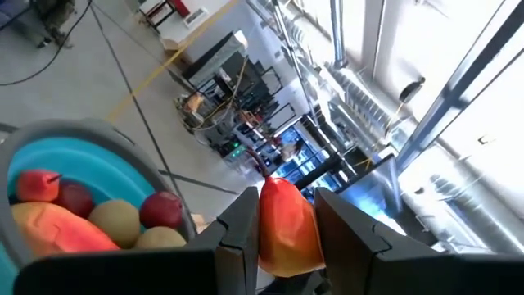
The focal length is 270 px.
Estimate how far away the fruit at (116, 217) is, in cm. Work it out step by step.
Physical size ≈ 4.8 cm
Endpoints: (101, 204), (138, 236)
Size in the image = √((138 − 101)² + (236 − 204)²) = 49 px
Depth = focal length × physical size / size in the image = 270 × 4.8 / 49 = 26.4 cm
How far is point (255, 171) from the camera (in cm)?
638.2
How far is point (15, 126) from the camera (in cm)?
158.0
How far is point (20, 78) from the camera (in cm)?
188.1
